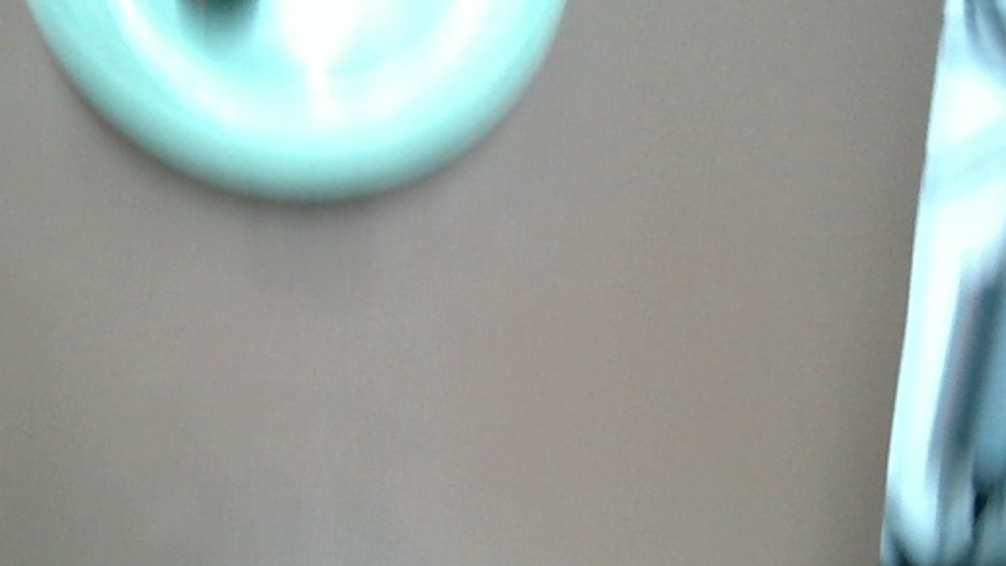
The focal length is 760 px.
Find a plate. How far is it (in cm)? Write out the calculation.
Location: (397, 22)
Edge pixels: (49, 46), (547, 46)
Apparent size = 547 - 49 = 498 px
Real size ≈ 17.5 cm
Depth = focal length · real size / apparent size = 760 · 17.5 / 498 = 26.7 cm
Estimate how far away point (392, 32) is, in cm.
28.6
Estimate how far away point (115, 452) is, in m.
0.297
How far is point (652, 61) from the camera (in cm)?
30.5
